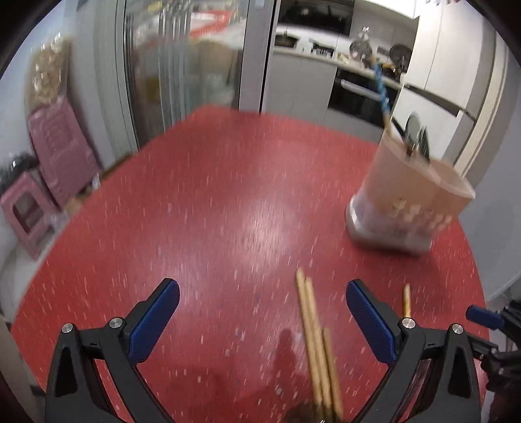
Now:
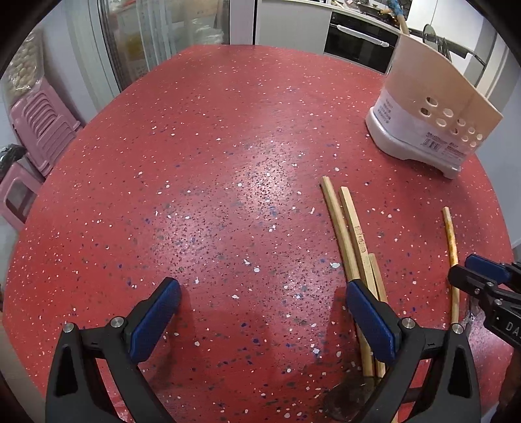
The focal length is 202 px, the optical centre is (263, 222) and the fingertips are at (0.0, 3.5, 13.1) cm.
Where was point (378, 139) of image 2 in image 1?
[351, 232]
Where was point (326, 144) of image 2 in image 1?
[306, 238]
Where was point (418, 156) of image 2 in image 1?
[385, 245]
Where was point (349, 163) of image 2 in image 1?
[323, 255]
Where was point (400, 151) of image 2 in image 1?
[369, 243]
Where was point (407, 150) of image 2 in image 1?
[375, 242]
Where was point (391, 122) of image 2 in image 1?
[363, 220]
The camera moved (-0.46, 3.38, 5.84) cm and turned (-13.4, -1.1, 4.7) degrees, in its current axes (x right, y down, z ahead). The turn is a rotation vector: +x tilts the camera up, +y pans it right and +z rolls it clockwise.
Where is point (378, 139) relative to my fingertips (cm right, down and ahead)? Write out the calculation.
Same point in image 1: (351, 232)
Lens distortion: too large to triangulate
Estimated depth: about 17.9 cm
Right of the camera: about 12.5 cm
Down from the camera: about -9.0 cm
From the fingertips = (right, down, depth) - fingertips = (12.5, -9.0, 17.9) - (0.0, 3.5, 13.1) = (12.5, -12.5, 4.8) cm
Between the fingers? no
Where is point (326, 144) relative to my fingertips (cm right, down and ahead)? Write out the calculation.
Same point in image 1: (306, 238)
Lens distortion: too large to triangulate
Estimated depth: about 17.6 cm
Right of the camera: about 6.0 cm
Down from the camera: about -7.5 cm
From the fingertips = (right, down, depth) - fingertips = (6.0, -7.5, 17.6) - (0.0, 3.5, 13.1) = (6.0, -11.0, 4.5) cm
Between the fingers? no
